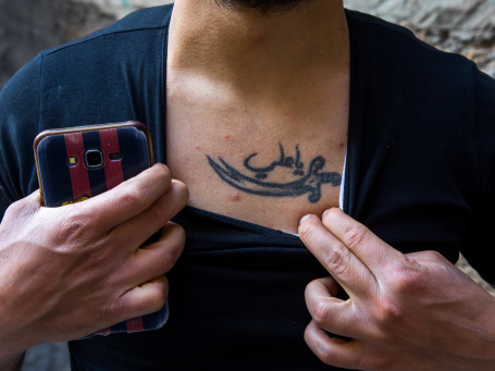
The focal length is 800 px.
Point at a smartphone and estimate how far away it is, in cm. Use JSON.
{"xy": [95, 175], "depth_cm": 54.2}
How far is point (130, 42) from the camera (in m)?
0.603
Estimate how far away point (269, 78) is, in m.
0.599
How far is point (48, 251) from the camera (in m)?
0.520
